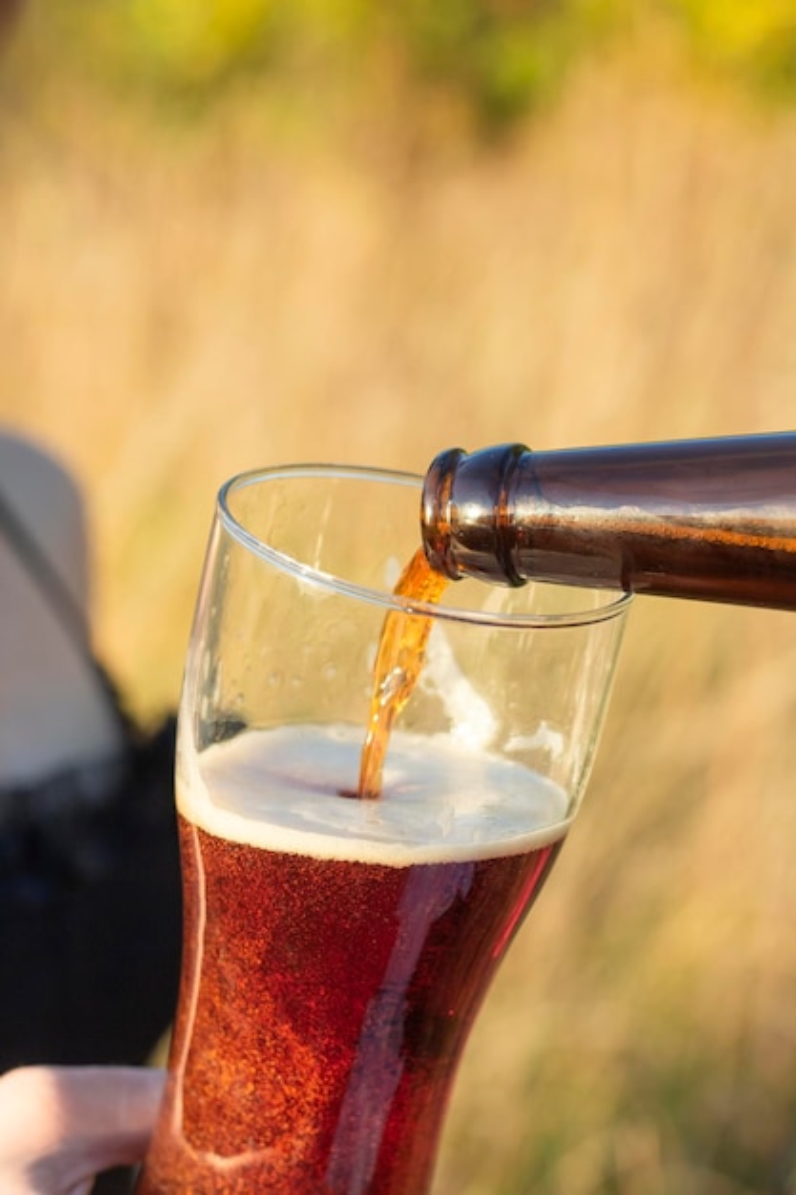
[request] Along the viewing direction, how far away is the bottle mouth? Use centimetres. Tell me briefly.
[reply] It's about 43.4 cm away.
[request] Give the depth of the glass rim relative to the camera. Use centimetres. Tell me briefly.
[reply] Roughly 46.6 cm from the viewpoint.
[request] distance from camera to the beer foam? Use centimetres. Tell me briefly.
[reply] Approximately 47.9 cm.
